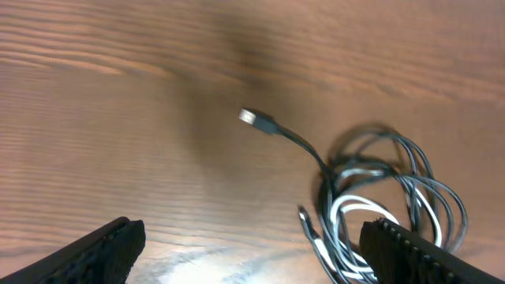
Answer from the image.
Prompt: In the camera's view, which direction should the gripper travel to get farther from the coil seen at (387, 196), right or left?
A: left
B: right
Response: A

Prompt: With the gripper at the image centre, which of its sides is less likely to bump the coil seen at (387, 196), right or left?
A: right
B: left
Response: B

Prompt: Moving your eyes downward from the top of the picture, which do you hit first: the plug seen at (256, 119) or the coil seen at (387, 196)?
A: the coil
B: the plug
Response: B

